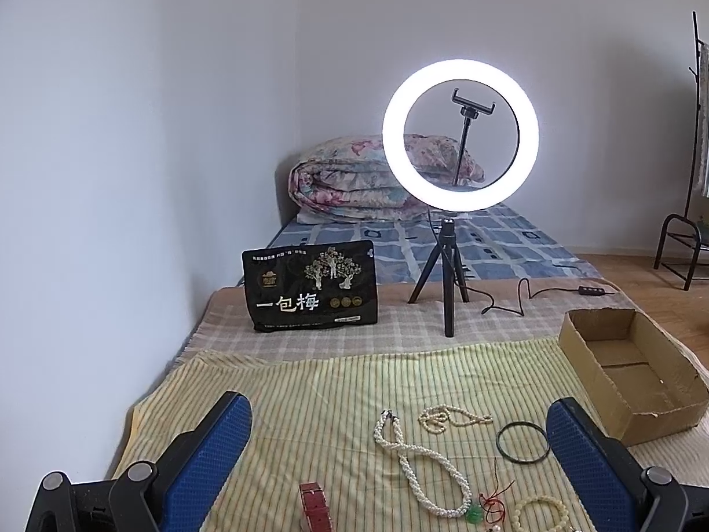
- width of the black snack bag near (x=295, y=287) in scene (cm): 14.7
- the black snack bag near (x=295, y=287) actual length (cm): 23.5
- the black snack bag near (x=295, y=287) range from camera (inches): 24.0
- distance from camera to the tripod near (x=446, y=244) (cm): 62.9
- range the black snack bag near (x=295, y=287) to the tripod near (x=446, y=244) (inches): 10.9
